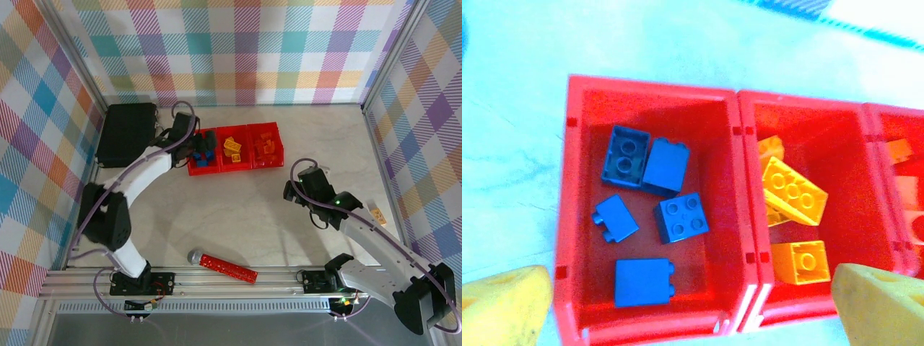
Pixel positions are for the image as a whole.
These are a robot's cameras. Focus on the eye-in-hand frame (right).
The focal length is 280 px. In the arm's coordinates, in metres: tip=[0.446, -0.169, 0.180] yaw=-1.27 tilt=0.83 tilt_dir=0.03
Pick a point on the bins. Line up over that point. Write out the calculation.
Bins: pixel (576, 216)
Spot straight below the gripper: (641, 275)
Error right in the picture ≈ -0.045 m
Error up in the picture ≈ 0.033 m
Picture right, in the arm's axes = (cos(yaw), sin(yaw)) = (cos(-1.27), sin(-1.27)) = (0.296, -0.955)
Picture up, in the arm's axes = (-sin(yaw), cos(yaw)) = (0.955, 0.296)
Move = error right · picture right + error up · picture up = -0.045 · (0.296, -0.955) + 0.033 · (0.955, 0.296) = (0.018, 0.053) m
New position = tip + move = (0.446, -0.169) + (0.018, 0.053) = (0.464, -0.116) m
Length of the move = √(0.018² + 0.053²) = 0.056 m
Lined up to begin with (within 0.02 m)? 0.056 ≥ 0.02, so no
